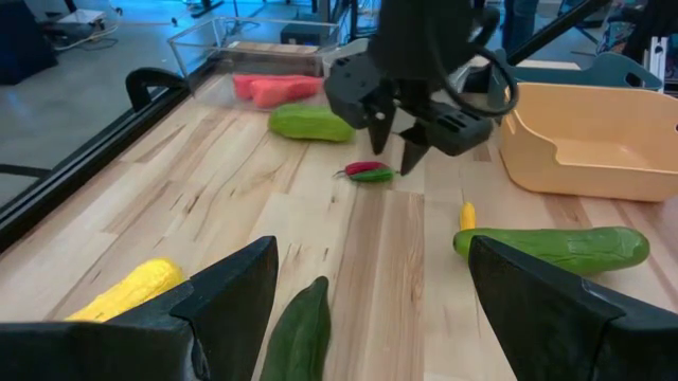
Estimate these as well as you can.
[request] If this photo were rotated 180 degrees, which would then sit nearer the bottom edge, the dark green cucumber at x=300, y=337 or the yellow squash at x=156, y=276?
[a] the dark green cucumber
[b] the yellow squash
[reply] b
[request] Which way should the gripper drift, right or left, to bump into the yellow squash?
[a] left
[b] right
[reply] a
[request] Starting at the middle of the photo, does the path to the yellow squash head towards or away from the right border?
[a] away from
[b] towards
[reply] a
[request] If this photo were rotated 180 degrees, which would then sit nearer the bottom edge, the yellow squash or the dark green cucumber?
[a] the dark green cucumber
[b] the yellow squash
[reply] b
